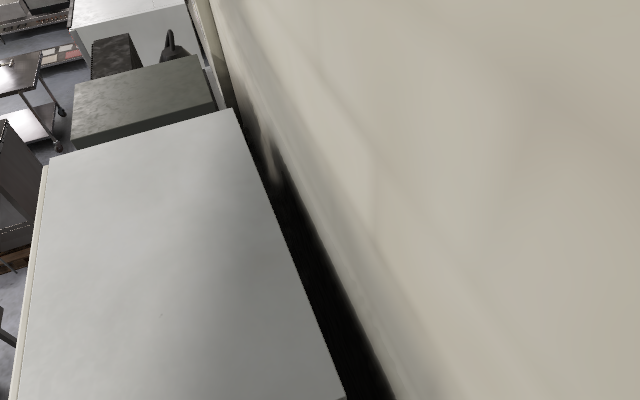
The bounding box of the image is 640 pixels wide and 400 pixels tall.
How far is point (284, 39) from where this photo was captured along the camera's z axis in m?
0.80

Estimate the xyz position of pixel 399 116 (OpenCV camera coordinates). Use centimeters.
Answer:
(8.0, -8.4, 41.1)

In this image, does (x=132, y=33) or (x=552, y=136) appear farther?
(x=132, y=33)

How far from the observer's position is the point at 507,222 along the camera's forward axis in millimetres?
295

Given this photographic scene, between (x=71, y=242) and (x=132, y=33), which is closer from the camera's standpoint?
(x=71, y=242)

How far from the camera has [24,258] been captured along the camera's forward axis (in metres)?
3.93

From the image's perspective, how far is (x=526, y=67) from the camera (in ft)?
0.76

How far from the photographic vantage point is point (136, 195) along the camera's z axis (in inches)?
49.93

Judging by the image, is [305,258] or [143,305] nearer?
[143,305]

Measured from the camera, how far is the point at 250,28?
1167mm

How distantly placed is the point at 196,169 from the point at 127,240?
31.1cm

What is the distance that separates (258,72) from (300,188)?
40.2 cm

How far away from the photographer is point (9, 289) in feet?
12.54

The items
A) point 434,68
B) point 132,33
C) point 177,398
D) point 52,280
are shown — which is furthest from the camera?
point 132,33

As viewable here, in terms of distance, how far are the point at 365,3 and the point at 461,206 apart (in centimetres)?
22.0

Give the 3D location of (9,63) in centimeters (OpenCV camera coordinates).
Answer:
(-371.7, -163.4, 488.7)

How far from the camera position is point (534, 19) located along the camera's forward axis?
0.22m

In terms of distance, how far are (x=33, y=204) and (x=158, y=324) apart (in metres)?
3.71

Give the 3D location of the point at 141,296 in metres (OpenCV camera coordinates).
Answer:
(-0.447, 0.242, 1.023)

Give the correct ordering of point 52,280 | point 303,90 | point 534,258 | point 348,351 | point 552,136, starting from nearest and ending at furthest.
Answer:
point 552,136 < point 534,258 < point 303,90 < point 52,280 < point 348,351

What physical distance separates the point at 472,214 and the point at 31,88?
5.50 meters

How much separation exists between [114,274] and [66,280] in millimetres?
127

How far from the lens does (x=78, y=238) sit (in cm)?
117.0
